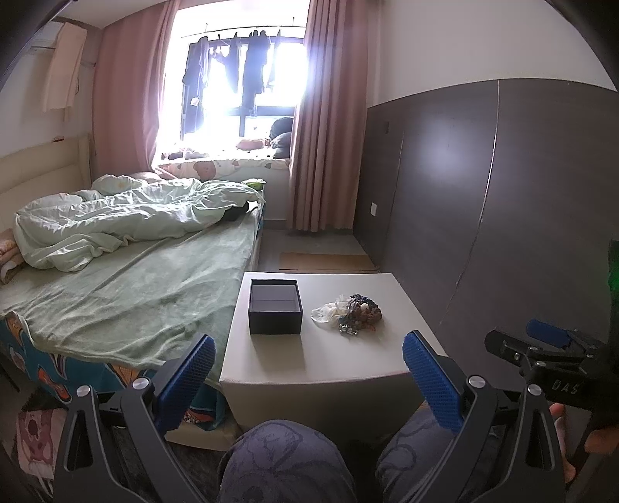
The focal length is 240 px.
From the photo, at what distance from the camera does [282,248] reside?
1843mm

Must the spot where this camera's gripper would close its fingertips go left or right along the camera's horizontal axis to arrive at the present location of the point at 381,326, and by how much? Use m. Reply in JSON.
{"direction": "right", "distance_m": 0.160}

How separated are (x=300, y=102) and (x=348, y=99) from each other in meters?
0.397

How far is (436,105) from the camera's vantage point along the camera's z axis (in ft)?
2.744

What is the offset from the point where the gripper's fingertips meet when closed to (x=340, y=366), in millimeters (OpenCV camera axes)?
(56, 148, 268)

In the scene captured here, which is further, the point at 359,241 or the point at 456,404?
the point at 359,241

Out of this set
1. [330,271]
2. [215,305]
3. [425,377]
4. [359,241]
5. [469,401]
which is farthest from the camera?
[359,241]

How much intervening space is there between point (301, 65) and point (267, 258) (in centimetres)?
156.5

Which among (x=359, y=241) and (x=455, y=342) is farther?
(x=359, y=241)

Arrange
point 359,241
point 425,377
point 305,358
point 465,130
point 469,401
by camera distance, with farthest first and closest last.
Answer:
1. point 359,241
2. point 465,130
3. point 305,358
4. point 425,377
5. point 469,401

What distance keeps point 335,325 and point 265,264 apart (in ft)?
3.862

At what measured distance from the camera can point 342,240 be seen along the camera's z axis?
82.70 inches

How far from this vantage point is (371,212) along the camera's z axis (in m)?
1.763

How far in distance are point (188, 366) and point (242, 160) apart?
80.82 inches

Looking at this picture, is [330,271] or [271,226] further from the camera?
[271,226]

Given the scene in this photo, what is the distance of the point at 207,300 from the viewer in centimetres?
53.1

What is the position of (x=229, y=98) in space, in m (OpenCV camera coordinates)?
(-0.969, -2.026, 2.258)

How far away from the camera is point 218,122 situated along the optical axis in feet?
7.869

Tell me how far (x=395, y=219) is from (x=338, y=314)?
3.508 feet

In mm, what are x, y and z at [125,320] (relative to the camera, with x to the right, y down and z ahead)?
(-429, 129, 420)

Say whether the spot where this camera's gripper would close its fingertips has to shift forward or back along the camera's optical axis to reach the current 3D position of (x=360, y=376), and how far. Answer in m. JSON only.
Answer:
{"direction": "forward", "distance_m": 0.245}

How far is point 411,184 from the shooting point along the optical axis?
3.858 ft

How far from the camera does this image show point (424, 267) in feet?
3.519

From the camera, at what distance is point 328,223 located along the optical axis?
2115 mm

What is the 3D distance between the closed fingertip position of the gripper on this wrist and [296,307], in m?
0.333

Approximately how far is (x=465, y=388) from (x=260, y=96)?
10.086 feet

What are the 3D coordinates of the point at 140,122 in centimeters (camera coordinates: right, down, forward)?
(-143.2, -120.1, 135.4)
